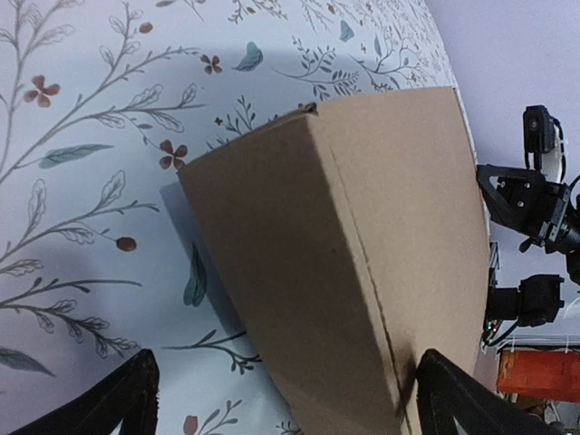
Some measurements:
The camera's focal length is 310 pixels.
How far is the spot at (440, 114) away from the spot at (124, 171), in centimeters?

The estimated distance from the spot at (124, 171) to the spot at (440, 114) is 18.0 cm.

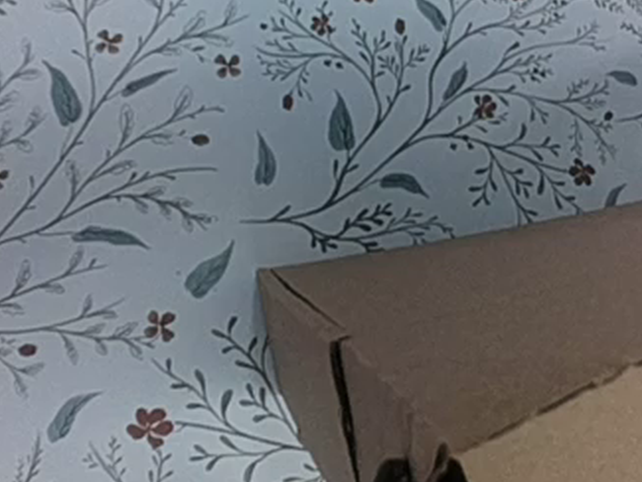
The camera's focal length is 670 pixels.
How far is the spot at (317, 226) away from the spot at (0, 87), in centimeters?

The estimated distance from the spot at (0, 87) to the spot at (317, 226) is 17.0 cm.

